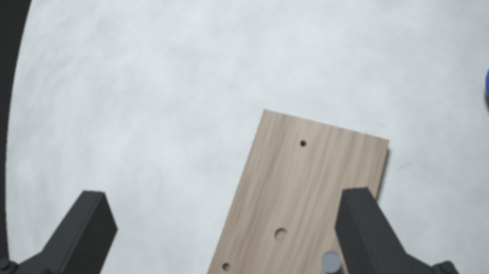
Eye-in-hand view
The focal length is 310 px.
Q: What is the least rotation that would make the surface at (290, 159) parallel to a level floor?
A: 0 degrees
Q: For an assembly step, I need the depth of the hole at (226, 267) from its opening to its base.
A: 0.6 cm
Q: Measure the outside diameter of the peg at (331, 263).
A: 1.1 cm
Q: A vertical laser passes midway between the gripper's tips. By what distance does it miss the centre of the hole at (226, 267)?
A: 4.4 cm
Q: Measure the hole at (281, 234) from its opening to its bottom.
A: 0.4 cm
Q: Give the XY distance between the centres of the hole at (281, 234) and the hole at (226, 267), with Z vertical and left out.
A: 4.5 cm
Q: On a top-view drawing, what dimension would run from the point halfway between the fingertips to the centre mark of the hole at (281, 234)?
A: 1.5 cm
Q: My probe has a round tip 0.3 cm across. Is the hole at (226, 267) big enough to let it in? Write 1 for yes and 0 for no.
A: 1
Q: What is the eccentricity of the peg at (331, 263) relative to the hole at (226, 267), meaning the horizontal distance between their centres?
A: 7.1 cm
